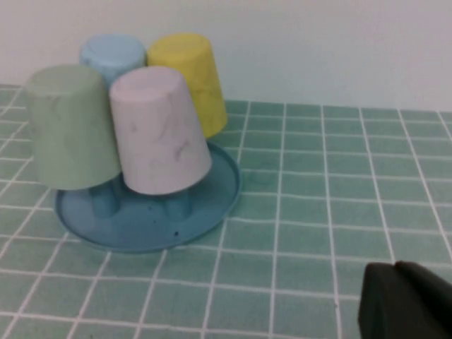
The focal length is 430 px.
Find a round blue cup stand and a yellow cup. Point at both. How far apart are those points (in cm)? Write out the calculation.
Round blue cup stand: pixel (115, 218), depth ≈ 39.3 cm
Yellow cup: pixel (186, 52), depth ≈ 35.6 cm
Offset across the image ≈ 15.8 cm
Depth offset = 39.3 - 35.6 = 3.7 cm
Total distance = sqrt(offset across the image^2 + depth offset^2) = sqrt(15.8^2 + 3.7^2) = 16.2 cm
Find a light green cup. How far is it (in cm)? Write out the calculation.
Pixel: (68, 102)
Edge pixels: (60, 65), (82, 188)
Size in pixels = sqrt((82 - 60)^2 + (188 - 65)^2) = 125 px
Actual size ≈ 9.7 cm
Depth = focal length * actual size / size in pixels = 430 * 9.7 / 125 = 33.4 cm
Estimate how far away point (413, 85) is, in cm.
52.1
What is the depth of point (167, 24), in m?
0.52
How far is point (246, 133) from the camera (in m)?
0.51
